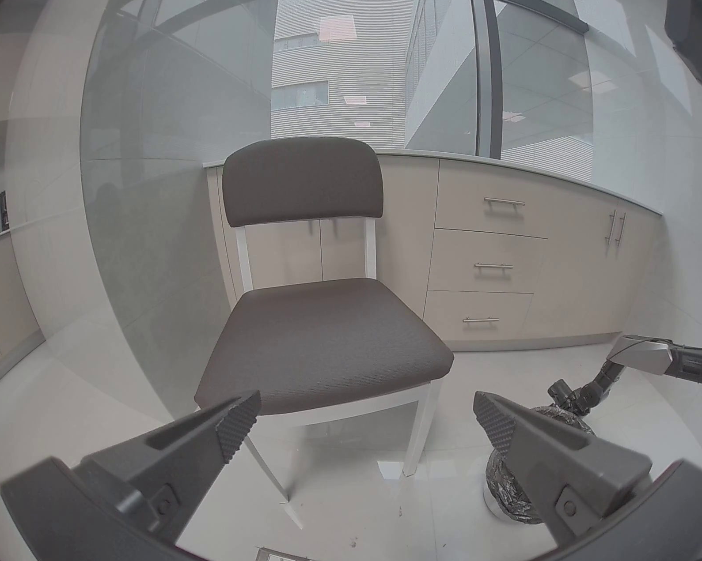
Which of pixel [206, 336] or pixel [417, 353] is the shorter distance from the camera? pixel [417, 353]
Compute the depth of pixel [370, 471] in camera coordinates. 50.6 cm
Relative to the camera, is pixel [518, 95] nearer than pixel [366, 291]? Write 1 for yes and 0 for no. 0
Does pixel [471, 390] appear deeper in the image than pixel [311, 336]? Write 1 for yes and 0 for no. 1
